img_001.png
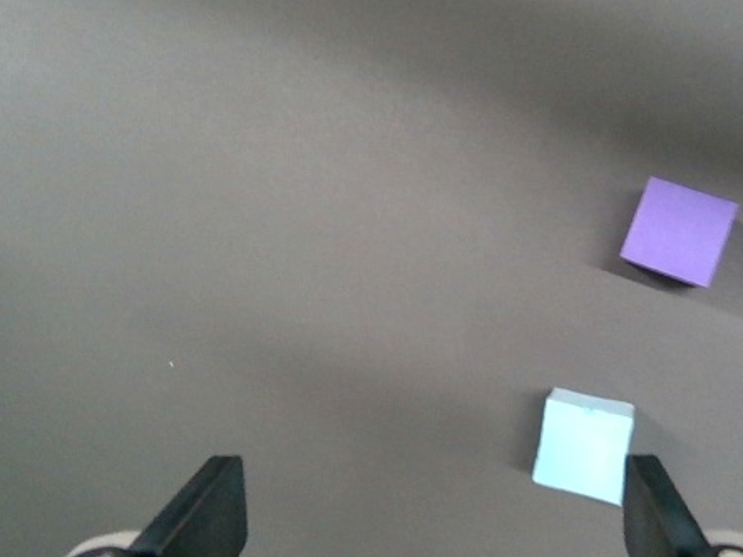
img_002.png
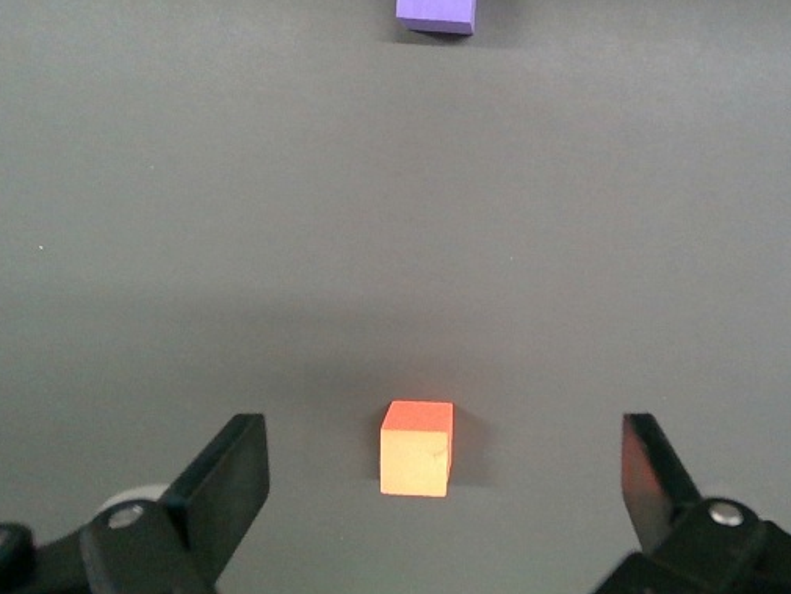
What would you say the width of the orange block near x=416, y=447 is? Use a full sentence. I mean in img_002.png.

Edge to edge, the orange block near x=416, y=447 spans 66 mm.

